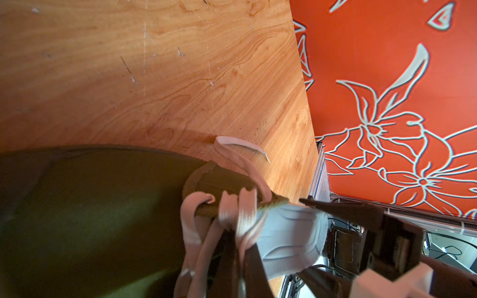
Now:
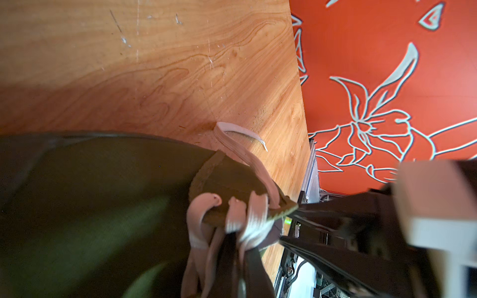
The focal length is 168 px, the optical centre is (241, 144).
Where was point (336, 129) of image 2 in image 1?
[345, 132]
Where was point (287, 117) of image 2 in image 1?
[292, 124]
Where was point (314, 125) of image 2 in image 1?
[321, 128]
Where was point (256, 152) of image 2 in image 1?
[259, 162]
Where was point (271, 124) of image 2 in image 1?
[274, 133]
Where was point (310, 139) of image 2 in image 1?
[318, 143]
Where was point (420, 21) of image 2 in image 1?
[429, 22]
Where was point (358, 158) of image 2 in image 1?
[369, 161]
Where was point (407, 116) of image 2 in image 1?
[419, 118]
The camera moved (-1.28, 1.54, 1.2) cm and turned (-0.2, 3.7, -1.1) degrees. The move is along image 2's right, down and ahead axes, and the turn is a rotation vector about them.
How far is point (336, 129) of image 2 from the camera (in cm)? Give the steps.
Match in image 1: (345, 132)
Lens distortion: small
Corrected for the turn = (345, 132) rotated by (0.2, -3.7, 1.1) degrees = (331, 134)
Parallax in x = 331 - 336 = -5 px, too small to triangulate
Estimated depth ≈ 57.3 cm
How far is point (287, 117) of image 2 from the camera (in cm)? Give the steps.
Match in image 1: (292, 124)
Lens distortion: small
Corrected for the turn = (292, 124) rotated by (0.2, -3.7, 1.1) degrees = (281, 125)
Parallax in y = 125 - 117 = 8 px, too small to triangulate
Estimated depth ≈ 37.8 cm
